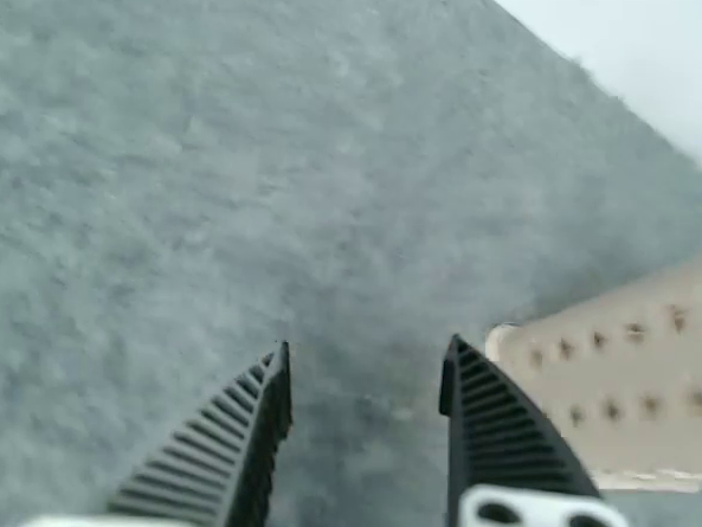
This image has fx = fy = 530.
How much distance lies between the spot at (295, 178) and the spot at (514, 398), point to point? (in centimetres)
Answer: 17.1 centimetres
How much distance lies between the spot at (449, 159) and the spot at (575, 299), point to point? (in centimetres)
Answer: 9.1 centimetres
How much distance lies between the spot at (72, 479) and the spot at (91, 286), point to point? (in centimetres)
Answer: 7.1 centimetres
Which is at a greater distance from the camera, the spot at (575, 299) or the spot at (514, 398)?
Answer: The spot at (575, 299)
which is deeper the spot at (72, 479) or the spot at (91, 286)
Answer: The spot at (91, 286)
